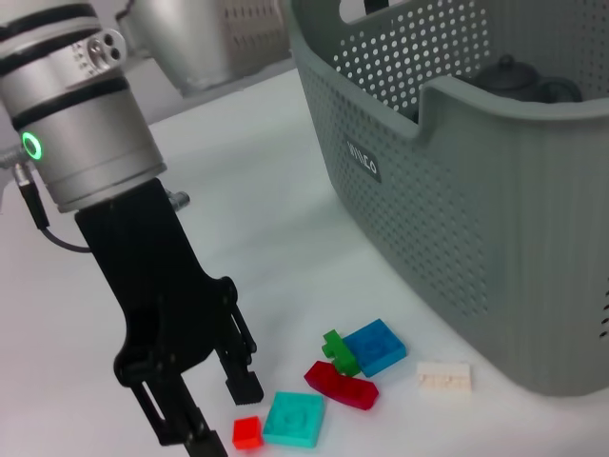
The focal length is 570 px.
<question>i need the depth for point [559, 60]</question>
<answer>536 millimeters.</answer>
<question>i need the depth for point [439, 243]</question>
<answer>330 millimeters.</answer>
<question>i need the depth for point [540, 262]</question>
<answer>258 millimeters.</answer>
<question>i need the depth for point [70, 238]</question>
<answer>605 millimeters.</answer>
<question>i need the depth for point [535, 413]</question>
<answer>327 millimeters.</answer>
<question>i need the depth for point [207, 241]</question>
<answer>538 millimeters.</answer>
